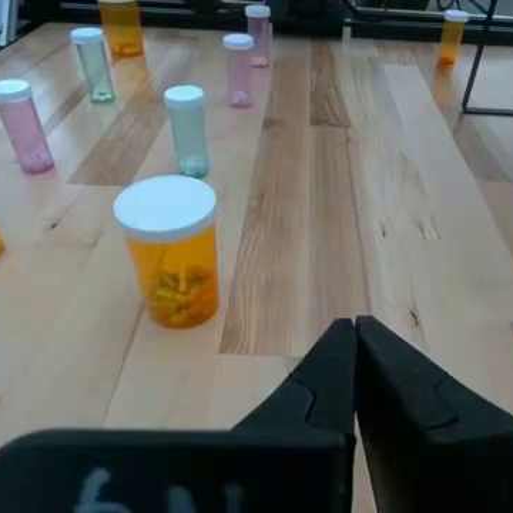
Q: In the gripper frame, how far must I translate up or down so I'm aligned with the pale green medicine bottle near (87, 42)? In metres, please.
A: Up: 0.092 m.
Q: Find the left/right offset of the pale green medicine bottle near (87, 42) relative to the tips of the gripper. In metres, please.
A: Left: 0.209 m.
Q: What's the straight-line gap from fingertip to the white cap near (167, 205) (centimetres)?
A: About 12.9 cm.
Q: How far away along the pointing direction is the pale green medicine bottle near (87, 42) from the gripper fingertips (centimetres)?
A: About 34.7 cm.
